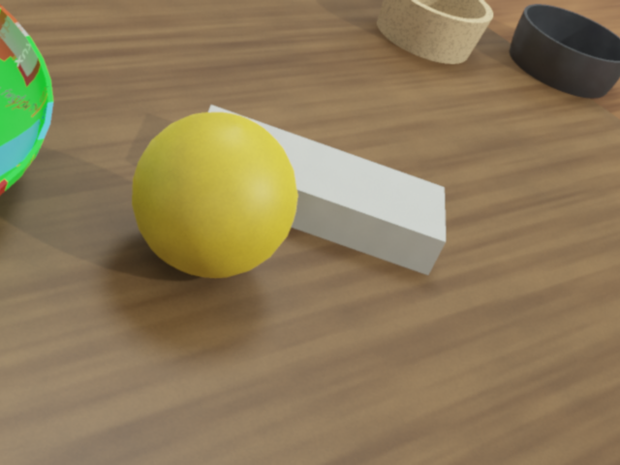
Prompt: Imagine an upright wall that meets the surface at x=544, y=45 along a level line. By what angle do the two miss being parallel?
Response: 1 degree

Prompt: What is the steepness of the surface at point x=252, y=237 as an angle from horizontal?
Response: 82 degrees

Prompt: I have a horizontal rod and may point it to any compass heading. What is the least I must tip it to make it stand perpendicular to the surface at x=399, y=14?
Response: 6 degrees

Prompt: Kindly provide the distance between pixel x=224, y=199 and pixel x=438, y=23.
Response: 21.9 centimeters

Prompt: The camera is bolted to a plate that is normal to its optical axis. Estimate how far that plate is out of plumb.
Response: 31 degrees

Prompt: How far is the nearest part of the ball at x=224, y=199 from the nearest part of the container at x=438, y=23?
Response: 17.9 centimeters

